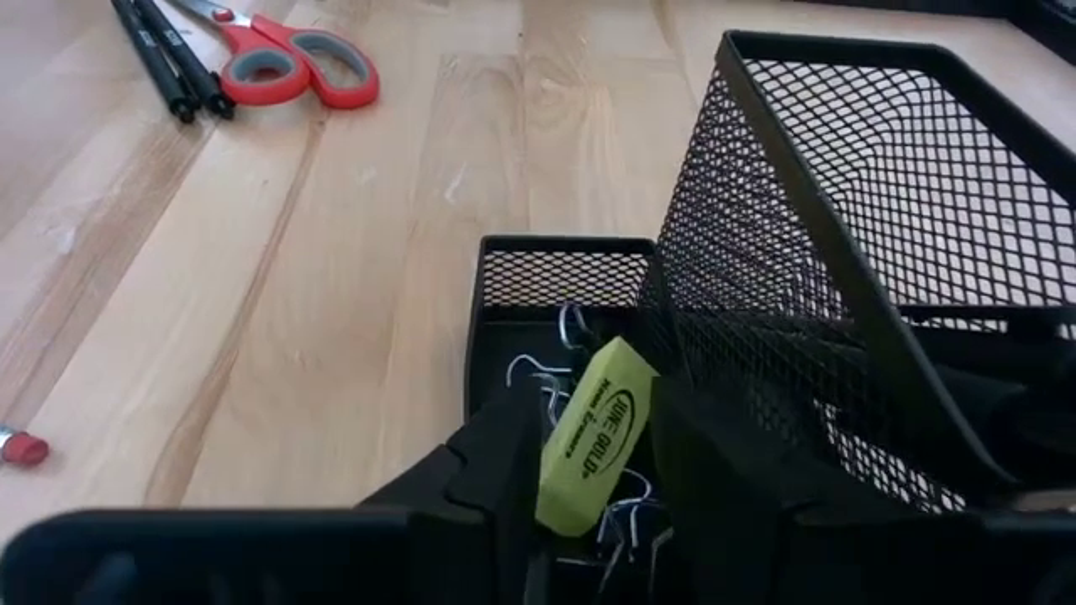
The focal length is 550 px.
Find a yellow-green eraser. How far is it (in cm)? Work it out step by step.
Position in the image: (592, 436)
Endpoints: (548, 529), (636, 353)
Apparent size = √((636 - 548)² + (529 - 353)²) = 197 px
Physical size ≈ 5.0 cm
Depth = focal length · physical size / apparent size = 550 · 5.0 / 197 = 14.0 cm
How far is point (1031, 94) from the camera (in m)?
0.335
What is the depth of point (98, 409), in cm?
15.1
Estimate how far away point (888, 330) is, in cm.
6.7
